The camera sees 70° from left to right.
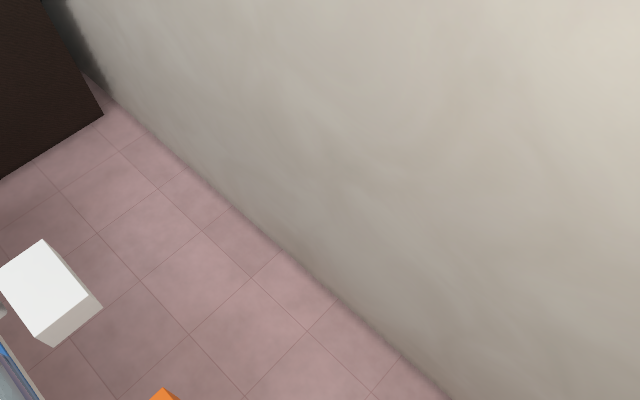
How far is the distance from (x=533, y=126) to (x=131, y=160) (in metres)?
2.095

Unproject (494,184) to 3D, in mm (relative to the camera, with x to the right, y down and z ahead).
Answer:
(318, -28, 841)

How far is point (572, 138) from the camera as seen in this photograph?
0.666 m

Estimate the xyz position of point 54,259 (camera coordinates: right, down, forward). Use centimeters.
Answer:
(-65.9, 14.8, 114.4)

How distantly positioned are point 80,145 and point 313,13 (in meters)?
1.950

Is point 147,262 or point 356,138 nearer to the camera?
point 356,138

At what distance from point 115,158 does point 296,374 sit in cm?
142.3

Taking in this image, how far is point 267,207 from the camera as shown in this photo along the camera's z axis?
6.094 ft

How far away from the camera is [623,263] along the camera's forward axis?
744 mm

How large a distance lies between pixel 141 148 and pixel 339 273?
131.1cm

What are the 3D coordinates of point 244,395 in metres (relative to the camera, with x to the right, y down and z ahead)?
(-0.287, 0.742, 1.750)

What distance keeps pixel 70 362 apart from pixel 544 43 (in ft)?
6.399

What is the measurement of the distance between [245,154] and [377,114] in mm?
797

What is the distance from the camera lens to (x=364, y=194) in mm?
1214

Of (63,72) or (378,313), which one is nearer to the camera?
(378,313)

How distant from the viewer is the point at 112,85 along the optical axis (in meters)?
2.399

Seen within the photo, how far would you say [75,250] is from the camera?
6.816ft

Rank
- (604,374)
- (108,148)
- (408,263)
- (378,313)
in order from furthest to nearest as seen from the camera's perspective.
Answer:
(108,148) > (378,313) > (408,263) > (604,374)

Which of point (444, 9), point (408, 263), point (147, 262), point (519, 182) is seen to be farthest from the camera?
point (147, 262)

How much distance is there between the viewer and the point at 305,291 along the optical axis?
1.975 metres

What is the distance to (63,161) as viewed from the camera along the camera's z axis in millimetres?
2348

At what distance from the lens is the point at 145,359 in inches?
71.70
